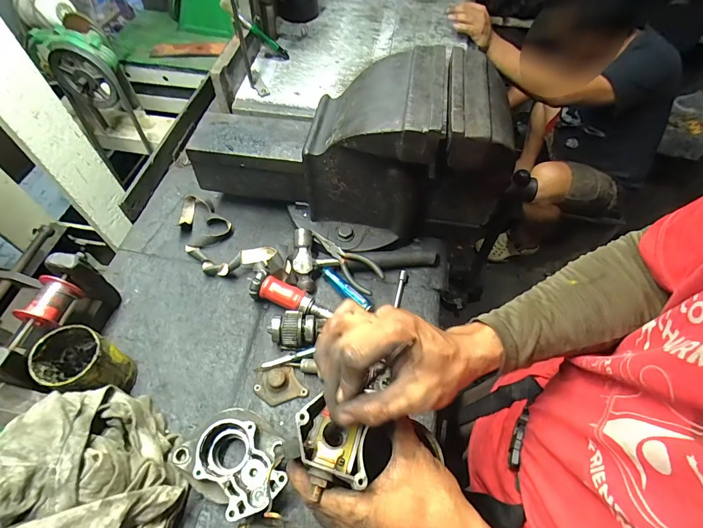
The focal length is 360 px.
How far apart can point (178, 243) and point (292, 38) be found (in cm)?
71.4

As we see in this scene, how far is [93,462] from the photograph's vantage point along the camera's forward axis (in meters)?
0.369

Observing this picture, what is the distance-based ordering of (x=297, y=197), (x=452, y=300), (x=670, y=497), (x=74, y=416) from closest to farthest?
(x=670, y=497), (x=74, y=416), (x=297, y=197), (x=452, y=300)

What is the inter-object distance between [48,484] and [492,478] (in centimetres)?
47.5

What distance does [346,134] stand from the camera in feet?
1.618

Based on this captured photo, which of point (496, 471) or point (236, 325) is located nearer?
point (496, 471)

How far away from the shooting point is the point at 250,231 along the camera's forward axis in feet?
2.295

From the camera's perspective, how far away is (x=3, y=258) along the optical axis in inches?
45.04

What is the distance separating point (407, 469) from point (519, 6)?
107.40 inches

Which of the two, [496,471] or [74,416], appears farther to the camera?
[496,471]

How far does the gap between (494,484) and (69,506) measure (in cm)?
45.5

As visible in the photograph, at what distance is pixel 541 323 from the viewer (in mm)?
324

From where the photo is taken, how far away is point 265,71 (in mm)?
960

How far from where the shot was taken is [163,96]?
119.6cm

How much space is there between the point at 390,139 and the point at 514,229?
1363mm

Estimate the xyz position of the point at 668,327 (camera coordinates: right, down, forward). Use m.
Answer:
(0.228, 0.046, 0.262)

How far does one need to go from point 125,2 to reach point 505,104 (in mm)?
1542

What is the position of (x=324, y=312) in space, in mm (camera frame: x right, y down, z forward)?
(-44, 77, 581)

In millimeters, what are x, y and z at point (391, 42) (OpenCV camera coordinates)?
(114, -638, 1049)

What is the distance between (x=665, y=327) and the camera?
26.6 centimetres

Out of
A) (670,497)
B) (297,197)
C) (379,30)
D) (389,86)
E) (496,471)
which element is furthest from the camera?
(379,30)

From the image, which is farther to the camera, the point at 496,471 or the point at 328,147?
the point at 328,147

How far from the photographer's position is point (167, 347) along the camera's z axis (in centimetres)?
56.6
